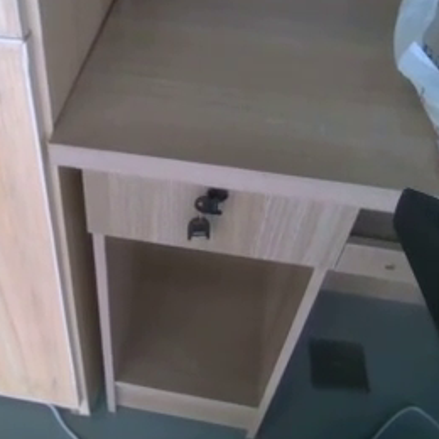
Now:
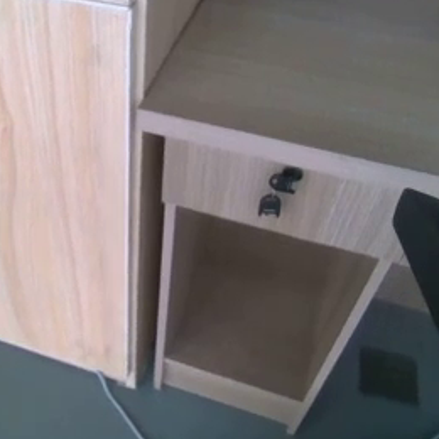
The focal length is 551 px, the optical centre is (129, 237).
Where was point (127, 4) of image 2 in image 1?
[20, 36]
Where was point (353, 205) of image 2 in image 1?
[282, 218]
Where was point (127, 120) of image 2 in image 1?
[39, 155]
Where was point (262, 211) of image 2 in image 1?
[192, 234]
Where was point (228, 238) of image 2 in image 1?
[168, 248]
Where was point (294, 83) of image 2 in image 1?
[210, 98]
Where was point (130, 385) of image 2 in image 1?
[84, 413]
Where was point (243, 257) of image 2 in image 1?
[185, 266]
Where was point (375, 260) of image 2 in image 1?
[311, 269]
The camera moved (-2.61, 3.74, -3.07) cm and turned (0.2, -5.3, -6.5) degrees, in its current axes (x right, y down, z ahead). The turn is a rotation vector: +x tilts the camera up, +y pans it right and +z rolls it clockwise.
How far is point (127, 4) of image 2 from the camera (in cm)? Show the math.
In image 1: (20, 36)
Lens distortion: small
With the camera's turn undone = (20, 36) rotated by (-0.2, 5.3, 6.5) degrees = (95, 33)
Parallax in x = 95 - 127 = -32 px
Pixels from centre = 95 - 129 = -34 px
Depth = (focal length * move right - pixels from centre * move ahead) / parallax = (551 * (-2.61) - (-34) * (-3.07)) / (-32) = (-1438.11 - 104.38) / (-32) = -1542.49 / (-32) = 48.2 cm
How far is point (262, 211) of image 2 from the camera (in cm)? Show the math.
In image 1: (192, 234)
Lens distortion: small
With the camera's turn undone = (192, 234) rotated by (-0.2, 5.3, 6.5) degrees = (244, 246)
Parallax in y = 246 - 211 = 35 px
Pixels from centre = 246 - 237 = 9 px
Depth = (focal length * move down - pixels from centre * move ahead) / parallax = (551 * 3.74 - 9 * (-3.07)) / 35 = (2060.74 - (-27.63)) / 35 = 2088.37 / 35 = 59.7 cm
